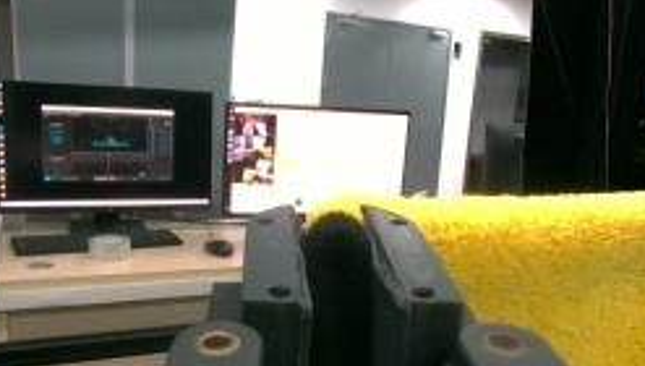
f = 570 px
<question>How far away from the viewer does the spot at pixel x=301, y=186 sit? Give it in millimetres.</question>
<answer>1823 mm, roughly.</answer>
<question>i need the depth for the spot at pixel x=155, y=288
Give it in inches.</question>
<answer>The camera is 49.5 in from the spot at pixel x=155, y=288.</answer>
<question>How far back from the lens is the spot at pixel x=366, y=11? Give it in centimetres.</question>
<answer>Looks like 519.1 cm.</answer>
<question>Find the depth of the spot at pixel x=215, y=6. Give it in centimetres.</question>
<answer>Close to 192.0 cm.</answer>
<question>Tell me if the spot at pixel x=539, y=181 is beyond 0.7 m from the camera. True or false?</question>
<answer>true</answer>
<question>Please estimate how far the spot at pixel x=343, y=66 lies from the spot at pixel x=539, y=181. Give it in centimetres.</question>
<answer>Just about 384.3 cm.</answer>
